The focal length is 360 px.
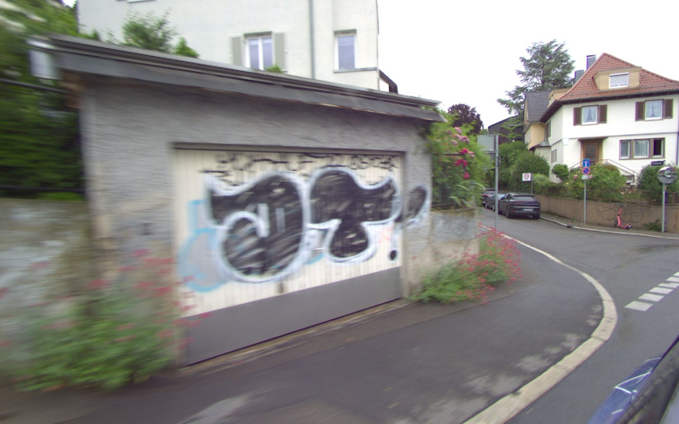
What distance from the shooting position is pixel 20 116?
136 inches

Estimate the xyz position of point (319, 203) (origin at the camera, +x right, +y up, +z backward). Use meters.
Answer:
(-0.26, 0.10, -4.69)

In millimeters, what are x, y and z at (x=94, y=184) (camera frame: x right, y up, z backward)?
(-2079, 222, -3054)

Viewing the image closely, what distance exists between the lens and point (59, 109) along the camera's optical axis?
10.7 ft

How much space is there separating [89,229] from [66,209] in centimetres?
24

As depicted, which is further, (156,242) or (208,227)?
(208,227)

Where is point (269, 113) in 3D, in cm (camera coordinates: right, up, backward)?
(-78, 106, -402)

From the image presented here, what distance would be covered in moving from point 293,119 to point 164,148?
148 cm

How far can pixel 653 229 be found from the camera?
17836 mm

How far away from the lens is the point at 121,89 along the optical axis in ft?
10.2

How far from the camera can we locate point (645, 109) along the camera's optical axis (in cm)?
2757

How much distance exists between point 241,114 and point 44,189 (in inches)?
72.9

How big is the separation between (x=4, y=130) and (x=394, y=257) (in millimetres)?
4631

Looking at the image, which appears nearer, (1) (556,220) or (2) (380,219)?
(2) (380,219)

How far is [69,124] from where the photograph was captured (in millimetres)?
3189

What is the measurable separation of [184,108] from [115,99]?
1.90 ft

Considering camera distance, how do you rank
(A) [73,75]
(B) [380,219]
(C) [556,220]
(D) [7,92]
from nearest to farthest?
1. (A) [73,75]
2. (D) [7,92]
3. (B) [380,219]
4. (C) [556,220]

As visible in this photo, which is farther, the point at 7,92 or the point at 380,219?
the point at 380,219

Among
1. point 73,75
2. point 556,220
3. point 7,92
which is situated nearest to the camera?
point 73,75

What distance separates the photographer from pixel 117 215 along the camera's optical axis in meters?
3.16

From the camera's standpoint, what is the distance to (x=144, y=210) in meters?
3.28

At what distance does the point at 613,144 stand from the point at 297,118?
33.1 meters

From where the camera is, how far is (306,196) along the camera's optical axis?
4.55 meters
